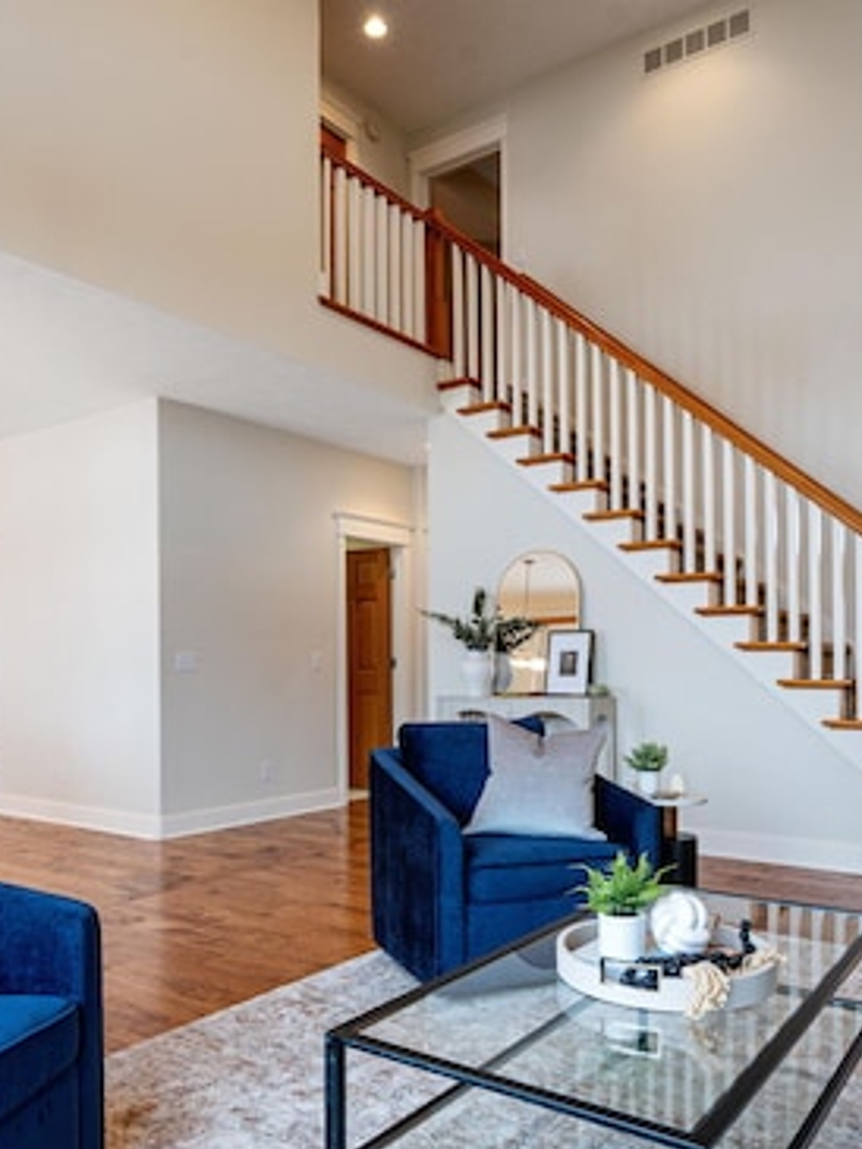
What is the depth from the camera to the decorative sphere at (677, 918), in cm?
179.7
